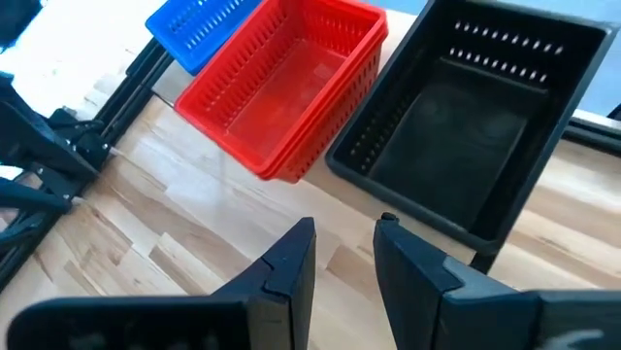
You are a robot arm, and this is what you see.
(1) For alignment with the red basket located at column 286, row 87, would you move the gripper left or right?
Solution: left
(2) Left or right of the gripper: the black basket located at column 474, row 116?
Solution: right
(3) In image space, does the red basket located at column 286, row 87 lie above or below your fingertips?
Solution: above
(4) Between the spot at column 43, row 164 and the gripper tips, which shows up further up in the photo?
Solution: the spot at column 43, row 164
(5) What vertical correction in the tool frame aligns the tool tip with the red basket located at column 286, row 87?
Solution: up 26 mm
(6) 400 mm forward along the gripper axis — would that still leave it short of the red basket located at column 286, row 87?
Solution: no
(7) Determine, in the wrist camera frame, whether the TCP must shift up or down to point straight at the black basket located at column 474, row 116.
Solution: up
